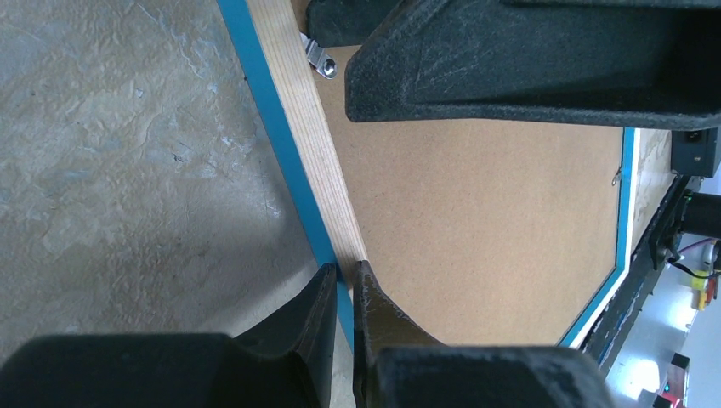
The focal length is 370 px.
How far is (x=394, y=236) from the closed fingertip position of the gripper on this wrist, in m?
0.04

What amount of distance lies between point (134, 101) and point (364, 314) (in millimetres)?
91

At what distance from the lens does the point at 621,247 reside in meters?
0.39

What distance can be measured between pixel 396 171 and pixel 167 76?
0.325 feet

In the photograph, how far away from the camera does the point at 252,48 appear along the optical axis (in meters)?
0.12

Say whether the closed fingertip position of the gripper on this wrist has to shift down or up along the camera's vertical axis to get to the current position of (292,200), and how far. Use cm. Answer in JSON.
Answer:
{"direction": "up", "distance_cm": 2.8}

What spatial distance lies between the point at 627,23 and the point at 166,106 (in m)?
0.12

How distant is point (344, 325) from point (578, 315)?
309mm

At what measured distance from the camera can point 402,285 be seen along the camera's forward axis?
190 mm

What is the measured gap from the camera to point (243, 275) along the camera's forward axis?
0.14 metres

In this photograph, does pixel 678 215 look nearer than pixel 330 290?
No

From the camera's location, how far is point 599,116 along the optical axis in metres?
0.08

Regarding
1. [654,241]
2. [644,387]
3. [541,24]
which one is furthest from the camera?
[644,387]

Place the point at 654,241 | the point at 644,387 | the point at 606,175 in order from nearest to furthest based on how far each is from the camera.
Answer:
the point at 606,175 → the point at 654,241 → the point at 644,387

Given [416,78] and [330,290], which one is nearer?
[416,78]

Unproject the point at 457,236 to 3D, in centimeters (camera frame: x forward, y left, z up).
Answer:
(21.1, -5.3, -1.7)

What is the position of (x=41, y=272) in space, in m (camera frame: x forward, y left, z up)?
(0.101, 0.091, -0.018)

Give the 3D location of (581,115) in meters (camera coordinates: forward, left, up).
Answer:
(0.078, -0.046, 0.020)

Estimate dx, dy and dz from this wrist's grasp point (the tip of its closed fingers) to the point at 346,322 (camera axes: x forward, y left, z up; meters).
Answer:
(0.012, 0.001, -0.026)

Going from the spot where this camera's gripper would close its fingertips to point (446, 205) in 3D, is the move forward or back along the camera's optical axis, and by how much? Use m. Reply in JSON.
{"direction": "forward", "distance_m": 0.051}

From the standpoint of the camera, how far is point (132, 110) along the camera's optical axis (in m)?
0.11

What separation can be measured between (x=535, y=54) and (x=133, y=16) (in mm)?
107

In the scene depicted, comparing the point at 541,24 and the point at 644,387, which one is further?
the point at 644,387

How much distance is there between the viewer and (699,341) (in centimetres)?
82.8

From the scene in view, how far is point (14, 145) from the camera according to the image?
0.305ft

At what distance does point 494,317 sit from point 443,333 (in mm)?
57

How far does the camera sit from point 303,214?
146 millimetres
